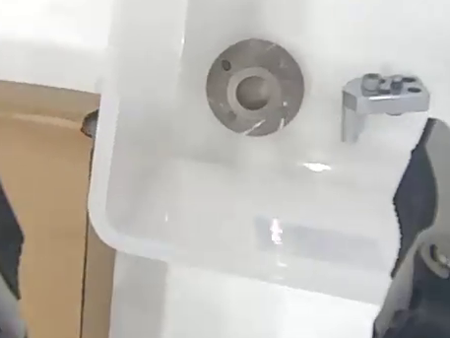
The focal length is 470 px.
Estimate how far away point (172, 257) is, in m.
0.198
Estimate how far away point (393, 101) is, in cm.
23.7
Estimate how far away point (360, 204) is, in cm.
27.2
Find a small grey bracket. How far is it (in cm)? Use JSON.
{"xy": [380, 101], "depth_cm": 23.8}
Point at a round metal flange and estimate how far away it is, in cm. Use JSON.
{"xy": [255, 85], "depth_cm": 26.7}
